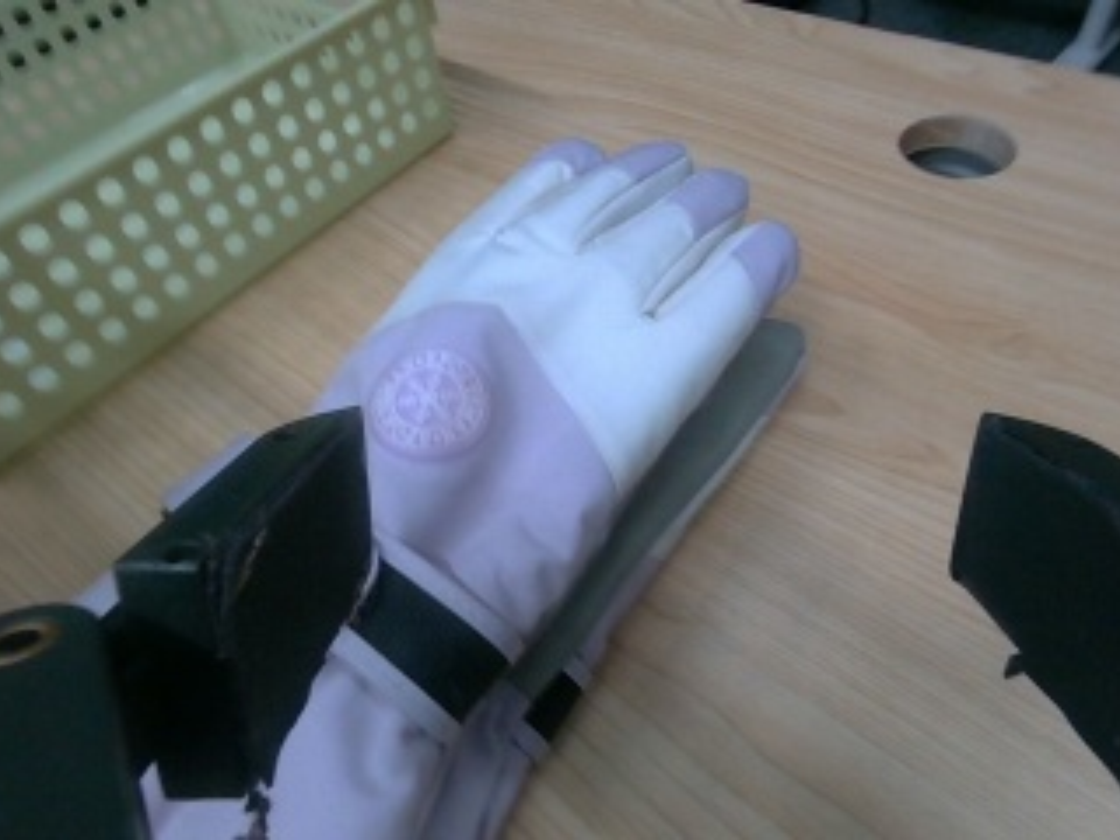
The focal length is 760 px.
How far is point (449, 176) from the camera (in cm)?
37.5
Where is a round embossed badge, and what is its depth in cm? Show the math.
Pixel: (432, 397)
Edge pixels: (372, 404), (488, 404)
Size in pixels = 488 - 372 = 116 px
Physical size ~ 2.8 cm
Distance = focal length * physical size / size in pixels = 760 * 2.8 / 116 = 18.3 cm
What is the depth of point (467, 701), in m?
0.158
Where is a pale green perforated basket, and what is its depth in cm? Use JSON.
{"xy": [131, 208], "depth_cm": 28.0}
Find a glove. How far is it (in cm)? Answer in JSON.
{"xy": [530, 376], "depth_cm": 19.5}
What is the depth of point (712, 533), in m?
0.239
